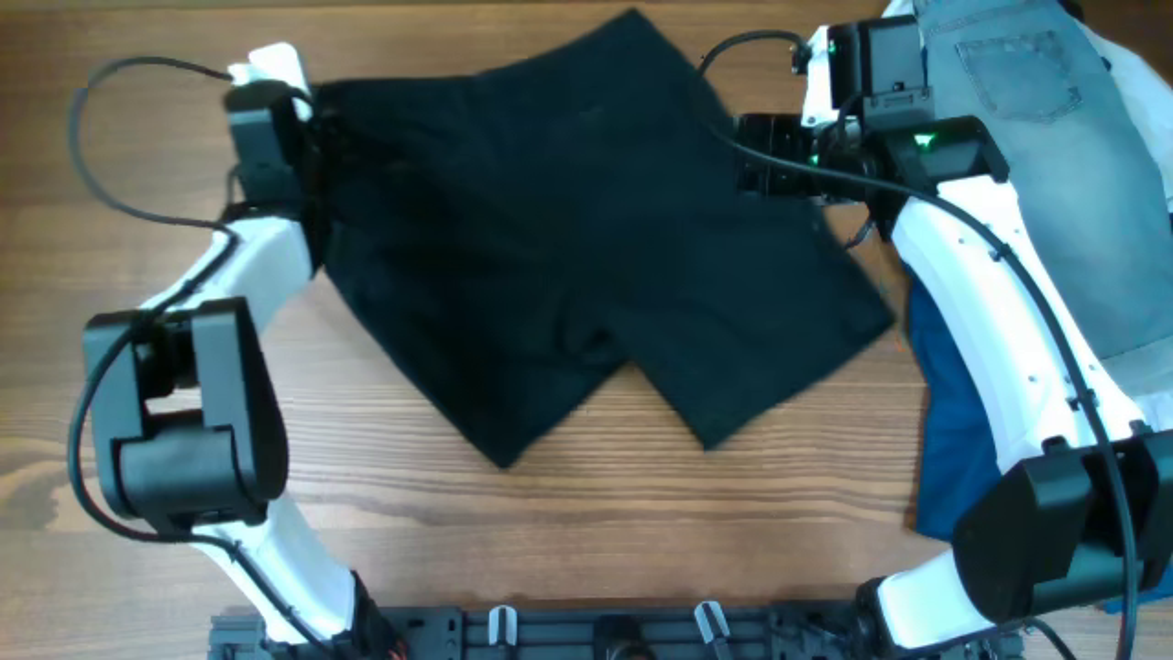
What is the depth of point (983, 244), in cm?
49.0
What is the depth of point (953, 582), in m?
0.558
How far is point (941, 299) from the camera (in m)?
0.518
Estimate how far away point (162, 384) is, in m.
0.526
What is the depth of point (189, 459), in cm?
48.4
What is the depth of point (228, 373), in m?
0.485
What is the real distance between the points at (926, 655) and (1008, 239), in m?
0.422
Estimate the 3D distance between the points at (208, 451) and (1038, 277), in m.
0.488
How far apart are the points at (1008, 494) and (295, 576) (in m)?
0.465
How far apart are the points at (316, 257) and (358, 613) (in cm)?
29.9
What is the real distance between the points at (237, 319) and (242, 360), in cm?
2.4
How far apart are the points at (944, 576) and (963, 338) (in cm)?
18.1
